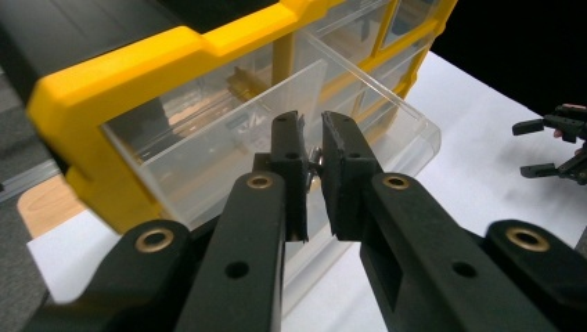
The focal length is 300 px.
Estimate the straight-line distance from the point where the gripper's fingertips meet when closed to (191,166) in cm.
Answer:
6.4

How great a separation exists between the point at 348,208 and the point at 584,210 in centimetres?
59.7

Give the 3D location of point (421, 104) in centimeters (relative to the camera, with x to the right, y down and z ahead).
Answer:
(24.8, -12.0, 57.9)

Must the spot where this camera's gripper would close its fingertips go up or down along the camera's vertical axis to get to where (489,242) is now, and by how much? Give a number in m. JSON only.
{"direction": "down", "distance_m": 0.021}

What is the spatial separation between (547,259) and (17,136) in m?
1.67

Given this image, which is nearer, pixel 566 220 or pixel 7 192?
pixel 566 220

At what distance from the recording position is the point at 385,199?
0.242 feet

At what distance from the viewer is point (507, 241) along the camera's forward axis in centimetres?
6.2

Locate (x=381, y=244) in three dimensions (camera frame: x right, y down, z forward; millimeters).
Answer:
(24, 21, 81)

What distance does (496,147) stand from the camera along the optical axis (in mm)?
538

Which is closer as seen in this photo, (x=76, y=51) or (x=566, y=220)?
(x=76, y=51)

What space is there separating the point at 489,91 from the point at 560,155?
0.17 m

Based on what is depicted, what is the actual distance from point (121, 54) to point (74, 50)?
18mm

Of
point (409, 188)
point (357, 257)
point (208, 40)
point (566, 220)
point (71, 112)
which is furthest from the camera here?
point (566, 220)

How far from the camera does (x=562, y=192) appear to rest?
1.622ft

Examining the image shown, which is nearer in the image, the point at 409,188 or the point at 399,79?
the point at 409,188

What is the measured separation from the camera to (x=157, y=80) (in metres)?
0.12

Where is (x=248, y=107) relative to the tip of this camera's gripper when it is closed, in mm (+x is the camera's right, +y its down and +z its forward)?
(-27, -24, 40)

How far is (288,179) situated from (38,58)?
107 mm

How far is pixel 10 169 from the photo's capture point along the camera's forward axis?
3.746ft

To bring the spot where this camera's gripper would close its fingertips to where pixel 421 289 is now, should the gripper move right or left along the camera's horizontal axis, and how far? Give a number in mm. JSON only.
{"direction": "right", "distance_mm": 19}

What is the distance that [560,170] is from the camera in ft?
1.41

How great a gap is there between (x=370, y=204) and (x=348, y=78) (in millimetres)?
106

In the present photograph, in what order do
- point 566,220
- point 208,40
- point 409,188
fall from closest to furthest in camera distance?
point 409,188 → point 208,40 → point 566,220

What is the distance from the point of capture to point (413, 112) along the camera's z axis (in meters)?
0.15

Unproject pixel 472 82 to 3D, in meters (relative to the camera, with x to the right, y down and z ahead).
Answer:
(0.381, -0.179, 0.634)

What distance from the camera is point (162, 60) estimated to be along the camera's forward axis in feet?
0.40
